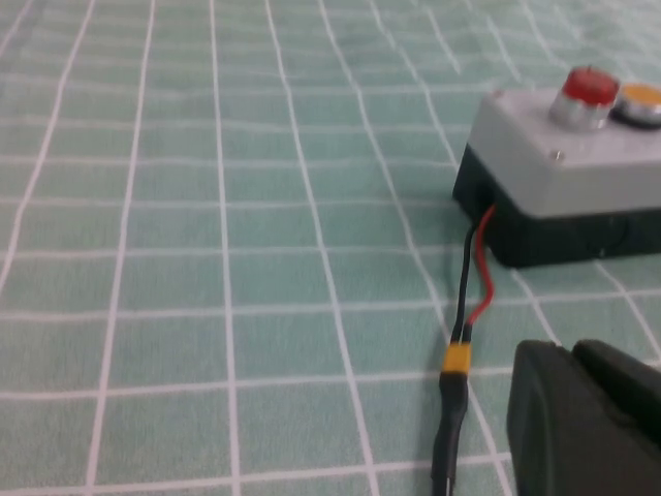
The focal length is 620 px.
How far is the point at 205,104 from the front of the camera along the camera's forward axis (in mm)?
408

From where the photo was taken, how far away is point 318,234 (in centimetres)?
32.2

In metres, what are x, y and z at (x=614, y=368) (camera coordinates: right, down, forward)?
(0.047, 0.018, 0.102)

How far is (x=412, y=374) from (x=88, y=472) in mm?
128

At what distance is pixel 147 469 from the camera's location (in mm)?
219

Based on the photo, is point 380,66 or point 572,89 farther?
point 380,66

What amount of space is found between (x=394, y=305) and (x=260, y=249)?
71 millimetres

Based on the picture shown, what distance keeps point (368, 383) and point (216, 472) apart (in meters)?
0.070

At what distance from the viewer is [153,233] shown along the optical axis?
309 millimetres

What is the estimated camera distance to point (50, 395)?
236mm

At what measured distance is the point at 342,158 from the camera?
0.376 m

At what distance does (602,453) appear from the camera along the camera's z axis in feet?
0.262

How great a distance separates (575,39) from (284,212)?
14.43 inches

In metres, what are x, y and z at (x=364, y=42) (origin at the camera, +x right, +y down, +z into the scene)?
(0.032, -0.171, 0.504)

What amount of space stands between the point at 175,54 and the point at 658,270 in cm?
34.6

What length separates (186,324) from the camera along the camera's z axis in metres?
0.268

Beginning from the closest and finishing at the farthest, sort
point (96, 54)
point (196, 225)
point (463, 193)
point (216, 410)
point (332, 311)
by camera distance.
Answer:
point (216, 410) < point (332, 311) < point (196, 225) < point (463, 193) < point (96, 54)

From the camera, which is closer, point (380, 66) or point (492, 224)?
point (492, 224)

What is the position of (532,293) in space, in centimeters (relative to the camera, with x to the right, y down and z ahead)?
(10.1, 1.9, 30.3)

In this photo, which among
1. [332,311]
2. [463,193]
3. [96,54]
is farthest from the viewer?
[96,54]

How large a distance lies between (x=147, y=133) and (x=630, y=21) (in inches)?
18.96

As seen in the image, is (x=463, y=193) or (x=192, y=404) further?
(x=463, y=193)

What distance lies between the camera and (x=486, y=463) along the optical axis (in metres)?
0.233
